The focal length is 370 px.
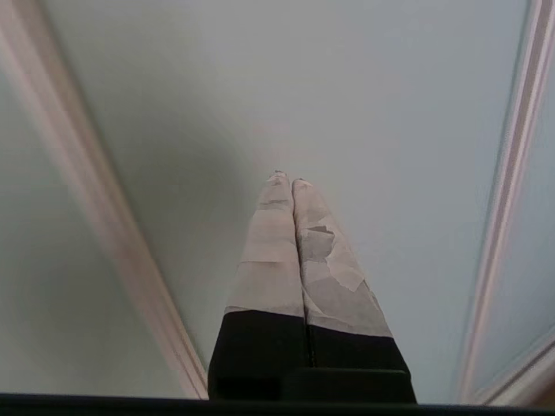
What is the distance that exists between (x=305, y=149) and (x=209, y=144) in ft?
0.243

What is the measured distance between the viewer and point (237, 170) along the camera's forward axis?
25.9 centimetres

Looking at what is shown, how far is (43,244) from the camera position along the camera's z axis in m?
0.220

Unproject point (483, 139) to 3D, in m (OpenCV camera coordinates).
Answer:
(0.197, -0.066, 0.365)

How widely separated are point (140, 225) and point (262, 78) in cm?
12.6

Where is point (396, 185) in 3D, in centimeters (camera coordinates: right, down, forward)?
(10.6, -2.0, 33.7)

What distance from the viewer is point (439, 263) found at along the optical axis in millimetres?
421

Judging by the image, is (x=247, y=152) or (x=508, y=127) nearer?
(x=247, y=152)

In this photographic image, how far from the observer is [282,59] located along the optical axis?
24.0cm

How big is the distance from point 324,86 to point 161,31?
0.115 metres

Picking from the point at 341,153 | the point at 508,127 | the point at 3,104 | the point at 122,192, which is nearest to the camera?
the point at 3,104

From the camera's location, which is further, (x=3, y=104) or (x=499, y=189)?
(x=499, y=189)

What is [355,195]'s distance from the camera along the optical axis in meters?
0.320

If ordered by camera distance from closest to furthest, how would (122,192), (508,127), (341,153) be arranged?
(122,192)
(341,153)
(508,127)

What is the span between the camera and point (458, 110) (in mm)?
333

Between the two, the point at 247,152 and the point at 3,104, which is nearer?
the point at 3,104

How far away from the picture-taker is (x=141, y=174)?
22.9cm

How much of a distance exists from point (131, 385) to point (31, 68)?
0.800ft

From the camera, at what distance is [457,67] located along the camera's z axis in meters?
0.311

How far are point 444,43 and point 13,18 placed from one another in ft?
0.944

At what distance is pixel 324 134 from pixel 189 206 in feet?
0.370

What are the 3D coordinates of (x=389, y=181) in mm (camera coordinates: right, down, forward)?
(97, -24, 331)

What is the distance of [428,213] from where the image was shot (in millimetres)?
375
